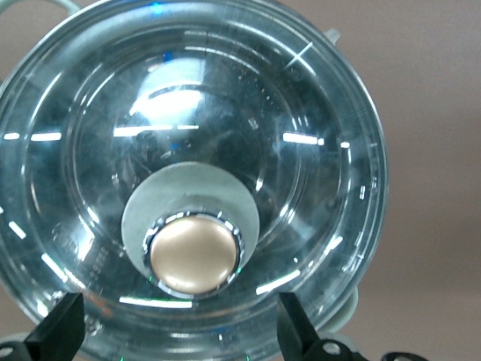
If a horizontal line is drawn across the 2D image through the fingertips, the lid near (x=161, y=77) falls above it.
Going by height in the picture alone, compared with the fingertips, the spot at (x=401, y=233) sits higher.
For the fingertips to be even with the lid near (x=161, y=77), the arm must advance 7 cm.
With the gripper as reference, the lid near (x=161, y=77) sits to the left.
